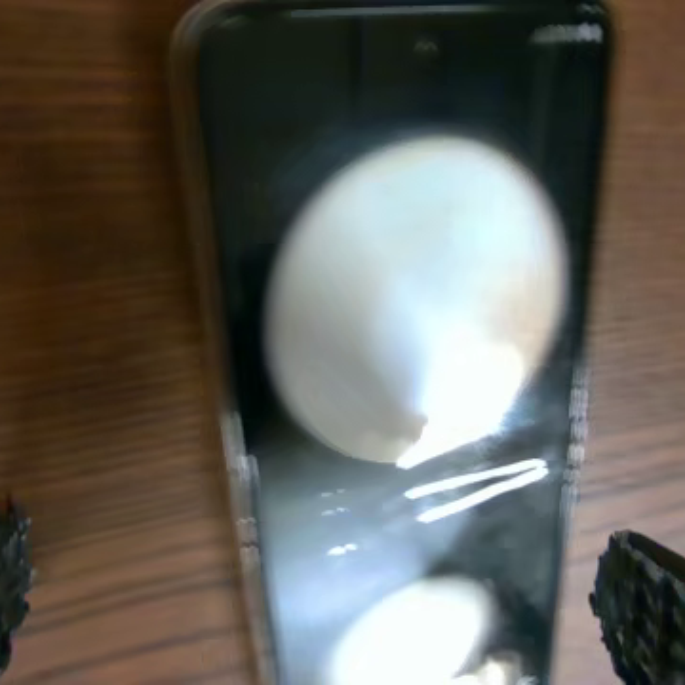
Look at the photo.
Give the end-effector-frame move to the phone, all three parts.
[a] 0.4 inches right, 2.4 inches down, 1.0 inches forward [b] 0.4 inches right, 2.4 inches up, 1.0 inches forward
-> b
